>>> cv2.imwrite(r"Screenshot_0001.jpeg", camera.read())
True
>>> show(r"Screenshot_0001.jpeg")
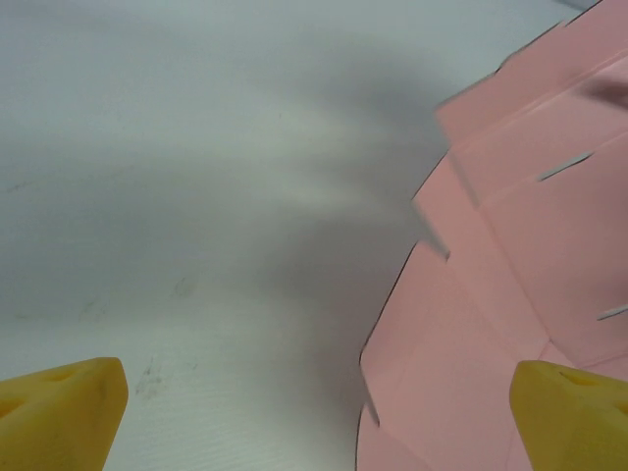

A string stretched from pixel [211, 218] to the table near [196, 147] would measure 1.9 inches.
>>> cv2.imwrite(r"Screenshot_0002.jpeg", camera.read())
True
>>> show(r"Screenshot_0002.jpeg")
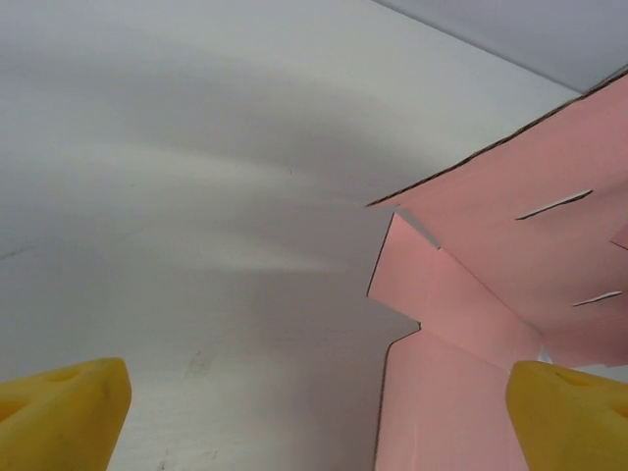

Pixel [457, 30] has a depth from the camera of 20.5 inches.
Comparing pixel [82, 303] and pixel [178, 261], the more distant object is pixel [178, 261].
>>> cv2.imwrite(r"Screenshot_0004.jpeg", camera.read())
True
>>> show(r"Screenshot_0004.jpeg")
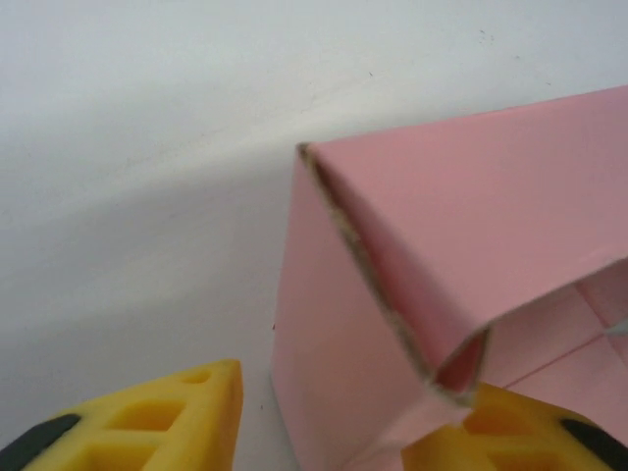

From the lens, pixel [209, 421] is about 2.7 inches away.
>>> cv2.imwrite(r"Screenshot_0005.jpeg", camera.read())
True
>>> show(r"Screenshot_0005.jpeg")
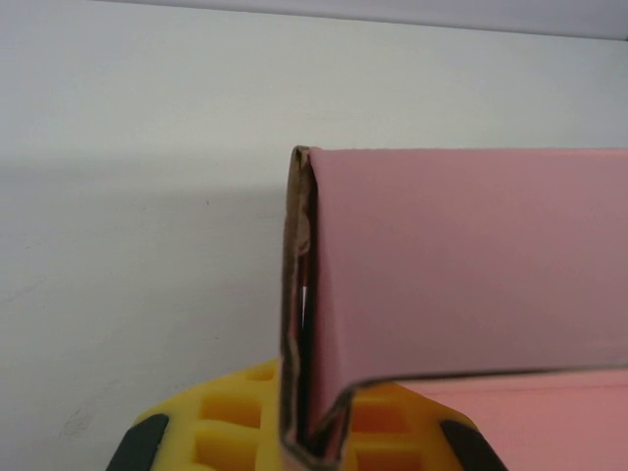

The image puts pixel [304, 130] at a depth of 12.6 inches.
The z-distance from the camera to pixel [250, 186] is 10.8 inches.
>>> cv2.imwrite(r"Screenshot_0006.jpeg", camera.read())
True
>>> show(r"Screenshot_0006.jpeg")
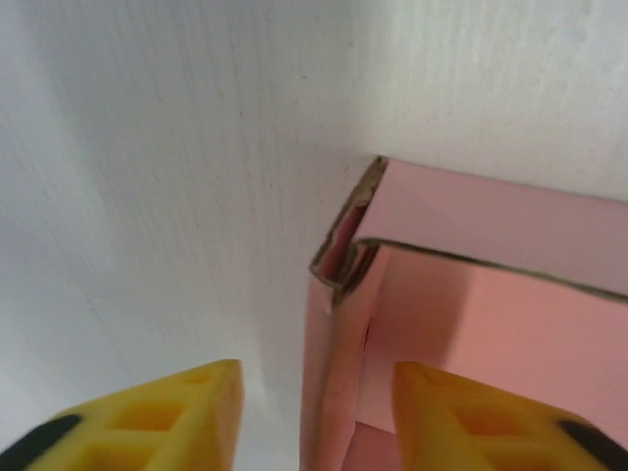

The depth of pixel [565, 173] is 2.8 inches.
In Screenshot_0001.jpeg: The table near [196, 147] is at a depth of 9.7 inches.
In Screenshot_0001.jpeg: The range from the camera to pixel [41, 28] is 9.1 inches.
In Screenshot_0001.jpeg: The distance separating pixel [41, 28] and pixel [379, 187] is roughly 9.5 inches.
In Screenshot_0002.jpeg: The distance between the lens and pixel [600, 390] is 2.9 inches.
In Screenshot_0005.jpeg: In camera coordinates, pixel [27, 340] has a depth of 7.6 inches.
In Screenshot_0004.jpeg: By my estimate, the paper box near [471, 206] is 2.3 inches from the camera.
